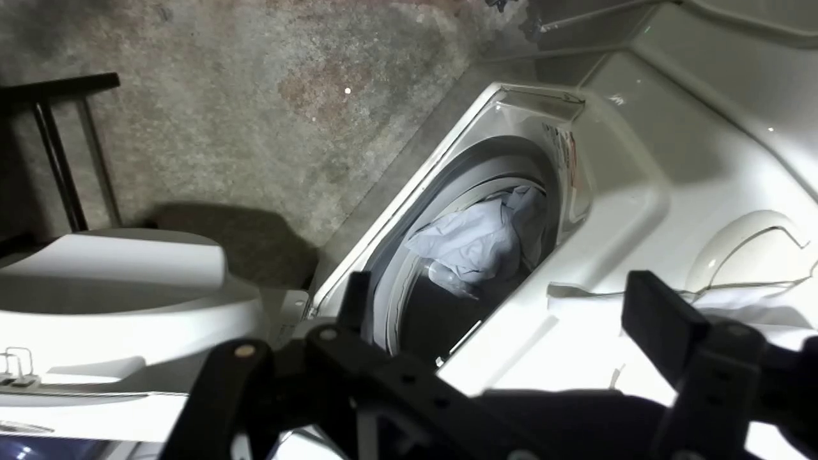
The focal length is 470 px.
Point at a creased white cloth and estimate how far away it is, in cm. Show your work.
Position in the image: (484, 237)
Opposite edges: (469, 207), (497, 277)
Span in pixels = sqrt((497 - 469)^2 + (277 - 207)^2) = 75 px
True span ≈ 16.3 cm
Distance from the camera = focal length * true span / span in pixels = 470 * 16.3 / 75 = 102.1 cm
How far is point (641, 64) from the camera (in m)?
0.49
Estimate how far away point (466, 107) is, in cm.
93.9
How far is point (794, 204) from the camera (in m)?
0.43
